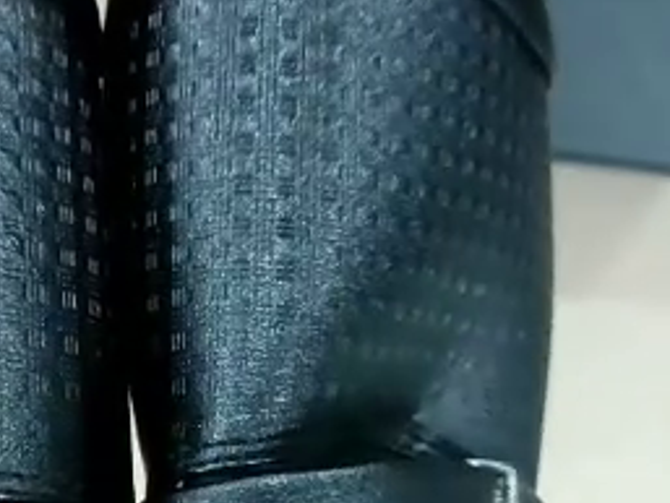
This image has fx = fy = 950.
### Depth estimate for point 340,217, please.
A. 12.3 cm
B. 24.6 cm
A.

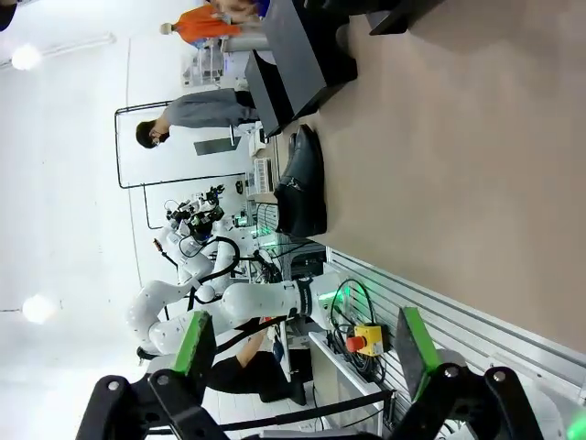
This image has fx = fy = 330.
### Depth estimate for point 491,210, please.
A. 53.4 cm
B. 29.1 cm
B.

